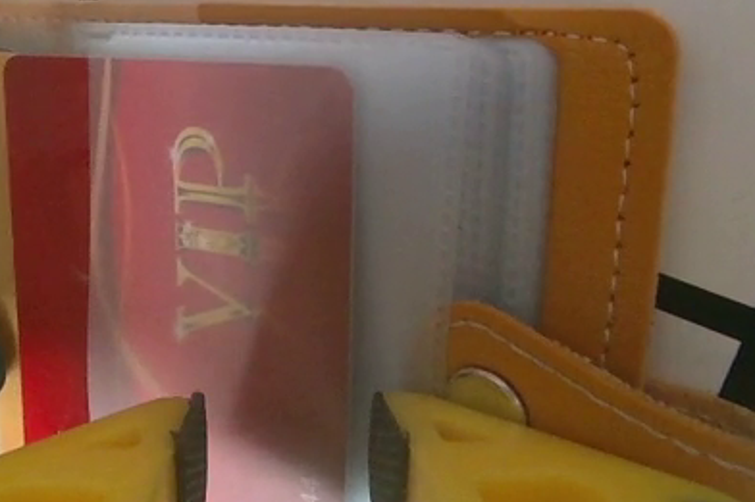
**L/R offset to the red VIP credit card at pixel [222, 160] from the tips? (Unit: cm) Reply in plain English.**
The lateral shift required before the jaws line up with the red VIP credit card at pixel [222, 160] is 0.9 centimeters left.

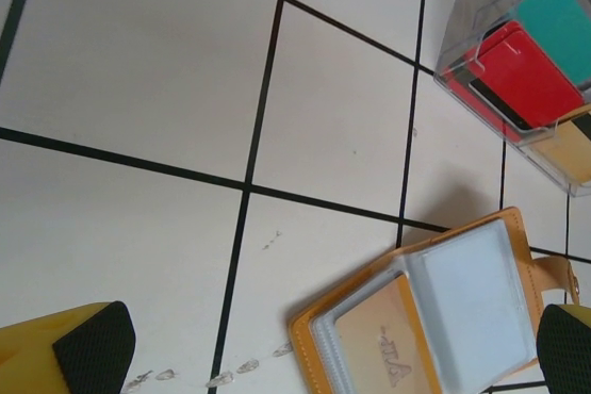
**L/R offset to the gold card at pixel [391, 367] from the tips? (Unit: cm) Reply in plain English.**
The lateral shift required before the jaws line up with the gold card at pixel [391, 367] is 3.1 centimeters right.

